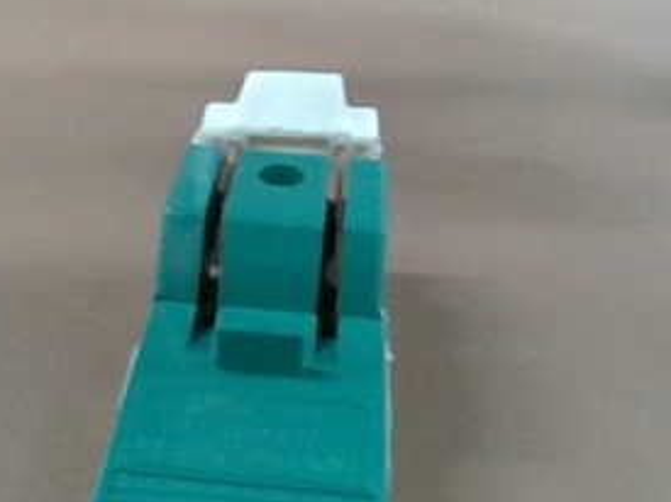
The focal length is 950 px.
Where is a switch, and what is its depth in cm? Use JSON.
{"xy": [259, 454], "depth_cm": 14.2}
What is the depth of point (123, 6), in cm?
39.9
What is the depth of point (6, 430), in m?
0.188
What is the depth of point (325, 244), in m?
0.175
